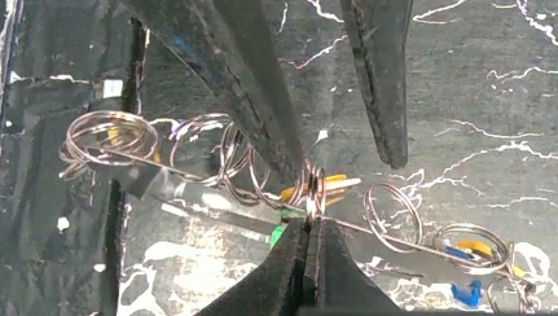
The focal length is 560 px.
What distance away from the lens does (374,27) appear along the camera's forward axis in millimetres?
98

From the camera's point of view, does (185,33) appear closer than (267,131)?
Yes

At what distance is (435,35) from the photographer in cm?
29.5

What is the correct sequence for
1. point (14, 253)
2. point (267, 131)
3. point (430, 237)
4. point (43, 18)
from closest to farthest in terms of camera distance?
point (267, 131) → point (430, 237) → point (14, 253) → point (43, 18)

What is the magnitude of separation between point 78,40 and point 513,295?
26.4cm

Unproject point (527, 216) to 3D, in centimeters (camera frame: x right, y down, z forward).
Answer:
(12.7, 3.0, 27.4)

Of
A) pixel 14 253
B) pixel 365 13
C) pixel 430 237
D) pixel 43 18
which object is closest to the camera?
pixel 365 13

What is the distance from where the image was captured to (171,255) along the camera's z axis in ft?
0.950

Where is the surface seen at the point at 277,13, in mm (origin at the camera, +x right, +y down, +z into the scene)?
(0, -78, 306)

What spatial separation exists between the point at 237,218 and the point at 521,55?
0.567 ft

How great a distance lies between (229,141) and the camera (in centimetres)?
29.5

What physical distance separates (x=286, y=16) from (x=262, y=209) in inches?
4.12

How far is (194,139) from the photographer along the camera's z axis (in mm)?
298

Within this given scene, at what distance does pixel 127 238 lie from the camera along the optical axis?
0.294 m

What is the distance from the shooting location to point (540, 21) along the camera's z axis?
29.1 cm

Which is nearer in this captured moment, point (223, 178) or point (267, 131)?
point (267, 131)

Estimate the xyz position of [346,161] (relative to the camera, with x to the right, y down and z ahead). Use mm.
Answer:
(35, 2, 288)

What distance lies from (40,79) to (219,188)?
114 mm

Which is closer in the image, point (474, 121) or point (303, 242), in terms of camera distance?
point (303, 242)

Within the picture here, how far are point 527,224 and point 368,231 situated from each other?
82 millimetres

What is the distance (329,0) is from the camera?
30.4 cm

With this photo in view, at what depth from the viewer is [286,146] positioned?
12.7 centimetres

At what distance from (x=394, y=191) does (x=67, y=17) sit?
0.654ft
